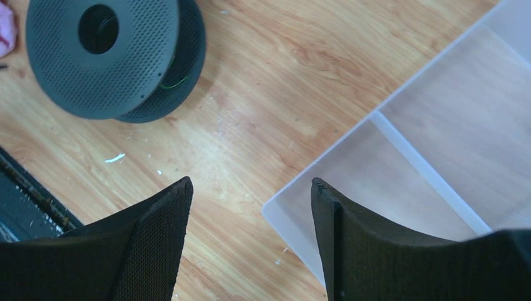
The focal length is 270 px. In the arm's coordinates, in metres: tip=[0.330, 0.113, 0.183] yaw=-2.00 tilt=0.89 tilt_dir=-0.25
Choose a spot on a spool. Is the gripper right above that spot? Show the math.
Spool: at (116, 51)
Where the gripper would land: (289, 166)
Offset right in the picture ≈ -0.178 m
Offset up in the picture ≈ 0.124 m
Picture right, in the arm's axes = (cos(yaw), sin(yaw)) = (cos(-2.00), sin(-2.00)) = (-0.416, -0.909)
Picture up, in the arm's axes = (-sin(yaw), cos(yaw)) = (0.909, -0.416)
Move = offset right * picture right + offset up * picture up = -0.178 * (-0.416, -0.909) + 0.124 * (0.909, -0.416) = (0.187, 0.110) m
Goal = tip + move = (0.330, 0.113) + (0.187, 0.110) = (0.517, 0.223) m
Distance to move = sqrt(0.187^2 + 0.110^2) = 0.217 m
Lined up (within 0.02 m)? 0.217 >= 0.02, so no
